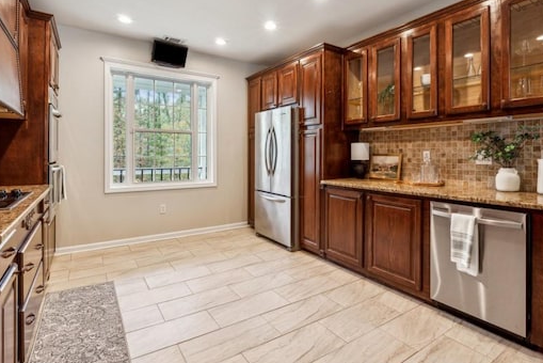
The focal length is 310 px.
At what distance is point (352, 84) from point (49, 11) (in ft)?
11.1

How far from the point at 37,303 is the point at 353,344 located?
2088 mm

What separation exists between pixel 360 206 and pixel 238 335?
5.34ft

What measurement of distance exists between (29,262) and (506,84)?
337cm

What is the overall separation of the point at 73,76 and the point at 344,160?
3404mm

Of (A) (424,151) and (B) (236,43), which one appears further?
(B) (236,43)

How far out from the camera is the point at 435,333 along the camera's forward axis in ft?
6.97

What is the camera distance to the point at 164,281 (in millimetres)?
3138

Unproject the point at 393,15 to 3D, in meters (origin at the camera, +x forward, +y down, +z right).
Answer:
(3.28, -1.81, 1.33)

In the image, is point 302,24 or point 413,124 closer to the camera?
point 413,124

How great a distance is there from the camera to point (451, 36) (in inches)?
99.3

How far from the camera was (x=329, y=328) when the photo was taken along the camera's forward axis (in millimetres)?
2239

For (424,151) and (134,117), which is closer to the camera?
(424,151)

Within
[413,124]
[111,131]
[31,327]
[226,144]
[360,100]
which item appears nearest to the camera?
[31,327]

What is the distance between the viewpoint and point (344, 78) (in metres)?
3.64

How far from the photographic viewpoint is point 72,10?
3.42 m

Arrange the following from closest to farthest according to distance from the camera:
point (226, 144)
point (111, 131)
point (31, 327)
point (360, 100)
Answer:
point (31, 327) → point (360, 100) → point (111, 131) → point (226, 144)

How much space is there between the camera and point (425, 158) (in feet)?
10.3

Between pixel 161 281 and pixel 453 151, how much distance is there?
3.08m

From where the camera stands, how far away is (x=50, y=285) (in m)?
3.07

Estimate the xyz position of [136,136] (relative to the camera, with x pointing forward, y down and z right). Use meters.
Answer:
(4.43, -0.63, -1.84)

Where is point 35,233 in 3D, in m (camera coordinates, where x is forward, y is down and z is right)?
(2.17, 0.33, -1.53)

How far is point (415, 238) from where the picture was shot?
2544 millimetres
